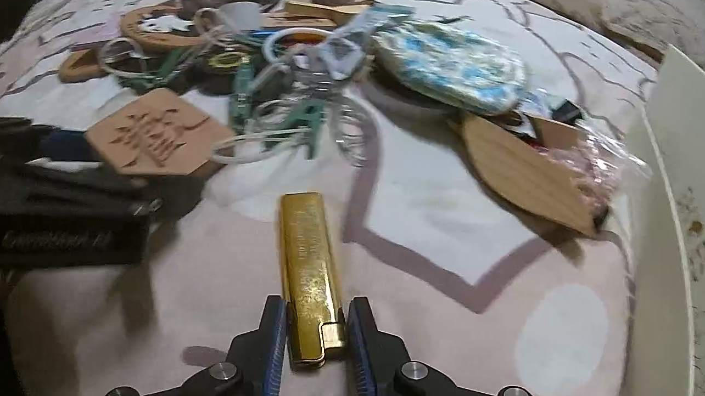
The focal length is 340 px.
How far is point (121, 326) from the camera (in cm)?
12.1
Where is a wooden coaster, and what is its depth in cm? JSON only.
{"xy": [158, 134], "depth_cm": 16.7}
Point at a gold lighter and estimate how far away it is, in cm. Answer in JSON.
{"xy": [311, 288], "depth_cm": 12.9}
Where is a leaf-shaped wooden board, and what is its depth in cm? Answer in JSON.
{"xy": [533, 184], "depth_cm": 15.1}
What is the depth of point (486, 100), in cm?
16.9
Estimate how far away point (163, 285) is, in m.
0.134
